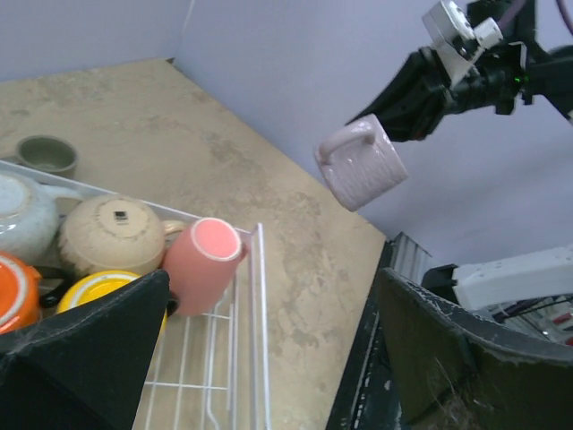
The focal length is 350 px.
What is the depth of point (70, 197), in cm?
35.3
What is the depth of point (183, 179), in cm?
61.9
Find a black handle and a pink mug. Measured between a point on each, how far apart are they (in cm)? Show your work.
Black handle: pixel (50, 299), depth ≈ 33.3 cm
Pink mug: pixel (201, 260), depth ≈ 34.8 cm
Offset across the image ≈ 14.8 cm
Depth offset = 34.8 - 33.3 = 1.5 cm
Total distance = sqrt(offset across the image^2 + depth offset^2) = sqrt(14.8^2 + 1.5^2) = 14.9 cm
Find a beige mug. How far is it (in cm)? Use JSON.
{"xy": [112, 232], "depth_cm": 32.5}
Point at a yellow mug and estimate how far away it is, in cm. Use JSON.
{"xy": [98, 284], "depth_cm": 29.4}
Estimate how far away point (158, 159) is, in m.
0.62
